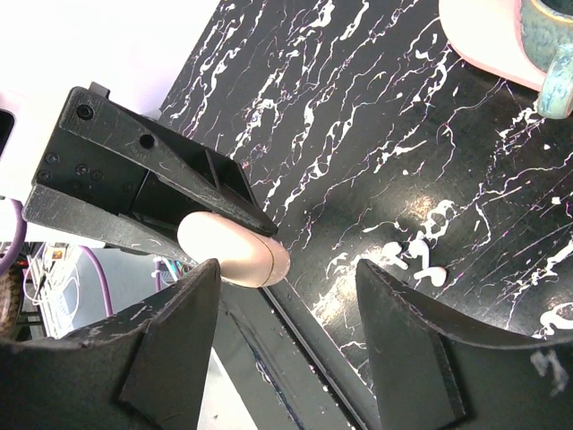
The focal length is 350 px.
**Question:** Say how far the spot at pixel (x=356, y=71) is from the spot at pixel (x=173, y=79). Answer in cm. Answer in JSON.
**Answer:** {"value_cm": 41.6}

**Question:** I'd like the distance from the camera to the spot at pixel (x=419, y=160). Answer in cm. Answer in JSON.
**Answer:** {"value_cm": 37.3}

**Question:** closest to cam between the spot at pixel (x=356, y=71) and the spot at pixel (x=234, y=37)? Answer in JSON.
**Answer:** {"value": "spot at pixel (x=356, y=71)"}

